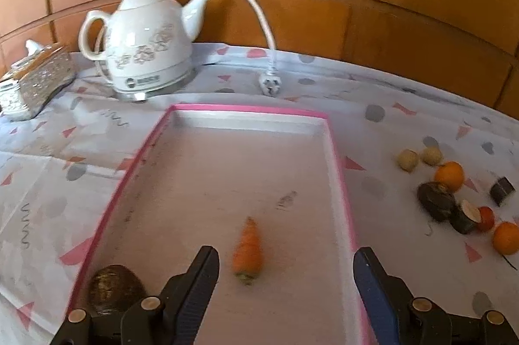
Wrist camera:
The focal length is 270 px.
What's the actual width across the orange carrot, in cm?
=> 2.1 centimeters
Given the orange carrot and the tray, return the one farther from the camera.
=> the tray
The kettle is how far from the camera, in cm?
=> 31.0 centimeters
